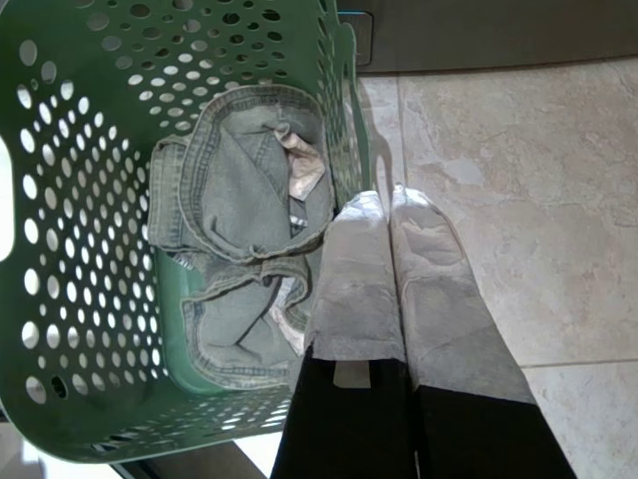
Q: If I'm looking through this camera, how far away is the jeans at pixel column 240, row 194? Answer in metres. Digits only.
A: 0.68
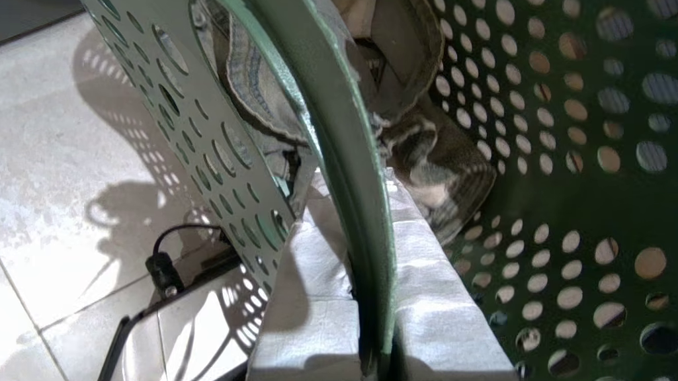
Q: If I'm looking through this camera, how far away is the surface at column 188, row 219? Answer in metres. Digits only.
A: 0.70
